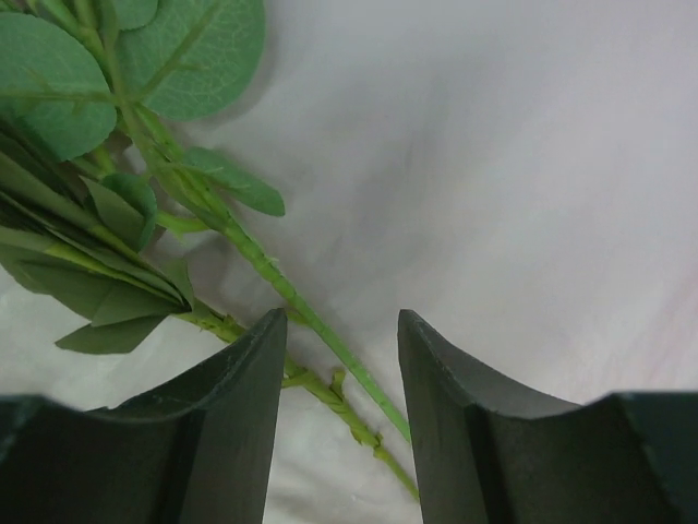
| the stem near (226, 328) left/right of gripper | left |
